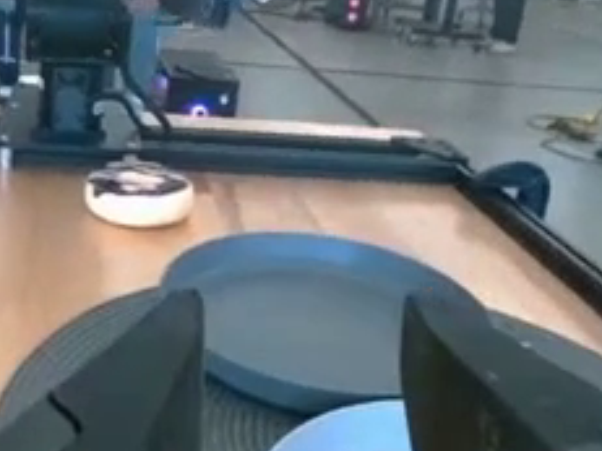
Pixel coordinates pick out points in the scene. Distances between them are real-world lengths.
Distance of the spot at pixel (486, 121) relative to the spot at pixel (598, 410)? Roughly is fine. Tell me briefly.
Around 3399 mm.

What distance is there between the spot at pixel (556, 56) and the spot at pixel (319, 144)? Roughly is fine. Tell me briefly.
~3760 mm

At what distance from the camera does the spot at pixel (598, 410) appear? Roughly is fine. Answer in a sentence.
The depth is 76 mm.

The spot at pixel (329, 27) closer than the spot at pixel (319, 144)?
No.

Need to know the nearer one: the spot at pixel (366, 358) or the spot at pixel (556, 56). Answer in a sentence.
Pretty sure it's the spot at pixel (366, 358).

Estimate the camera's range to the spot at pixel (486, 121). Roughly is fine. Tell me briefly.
Close to 3378 mm.

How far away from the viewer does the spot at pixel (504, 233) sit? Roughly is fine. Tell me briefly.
Roughly 707 mm from the viewpoint.

